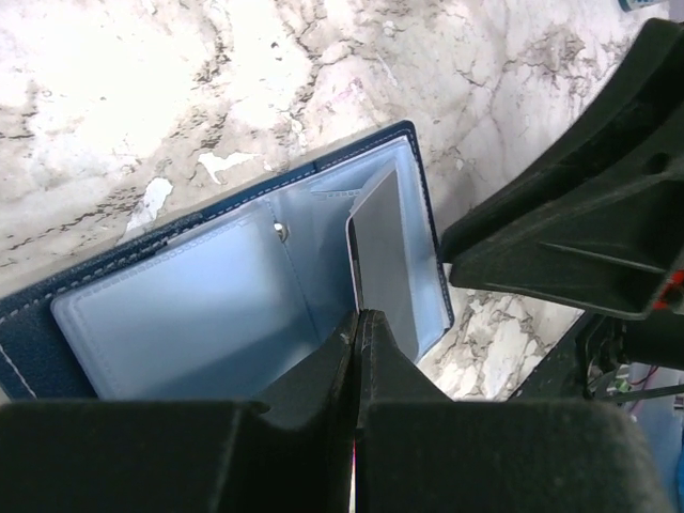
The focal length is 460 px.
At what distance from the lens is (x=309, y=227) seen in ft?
0.527

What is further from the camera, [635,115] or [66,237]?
[635,115]

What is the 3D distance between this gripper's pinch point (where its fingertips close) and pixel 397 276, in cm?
3.8

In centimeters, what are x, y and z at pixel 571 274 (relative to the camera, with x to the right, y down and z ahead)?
(9.2, 0.7, 17.8)

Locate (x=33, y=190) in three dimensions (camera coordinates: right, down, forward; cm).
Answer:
(-7.1, -1.5, 11.4)

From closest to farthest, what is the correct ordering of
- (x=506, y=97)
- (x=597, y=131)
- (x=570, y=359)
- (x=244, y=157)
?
1. (x=244, y=157)
2. (x=597, y=131)
3. (x=506, y=97)
4. (x=570, y=359)

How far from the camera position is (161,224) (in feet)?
0.438

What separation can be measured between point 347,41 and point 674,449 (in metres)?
0.824

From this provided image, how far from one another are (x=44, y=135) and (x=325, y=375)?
8.7 centimetres

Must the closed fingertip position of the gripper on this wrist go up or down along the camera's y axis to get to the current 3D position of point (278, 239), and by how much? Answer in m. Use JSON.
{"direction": "up", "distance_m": 0.026}

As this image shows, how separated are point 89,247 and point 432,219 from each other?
5.44 inches

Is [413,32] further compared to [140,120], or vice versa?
[413,32]

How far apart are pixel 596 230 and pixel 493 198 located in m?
0.042

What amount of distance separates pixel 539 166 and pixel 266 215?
0.363 feet

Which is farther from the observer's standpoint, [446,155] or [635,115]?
[446,155]

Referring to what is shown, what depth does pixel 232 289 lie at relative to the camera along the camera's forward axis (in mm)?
141

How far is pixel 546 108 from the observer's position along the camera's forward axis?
0.300 m

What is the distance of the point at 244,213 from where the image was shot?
145 mm

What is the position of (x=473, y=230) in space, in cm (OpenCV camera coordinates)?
(5.5, -1.1, 18.7)

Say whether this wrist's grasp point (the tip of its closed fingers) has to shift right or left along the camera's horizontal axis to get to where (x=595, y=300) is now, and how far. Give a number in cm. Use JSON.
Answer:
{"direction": "right", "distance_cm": 9.6}

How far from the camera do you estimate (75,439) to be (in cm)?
3.3

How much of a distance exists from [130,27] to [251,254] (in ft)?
0.223

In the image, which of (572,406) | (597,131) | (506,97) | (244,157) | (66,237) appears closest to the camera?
(572,406)

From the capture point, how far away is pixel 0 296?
11.1 cm

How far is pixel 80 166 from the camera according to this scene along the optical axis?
0.393 feet

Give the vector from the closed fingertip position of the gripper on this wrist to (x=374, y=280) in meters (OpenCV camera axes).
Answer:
(0.005, -0.012, 0.013)

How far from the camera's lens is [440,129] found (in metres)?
0.220
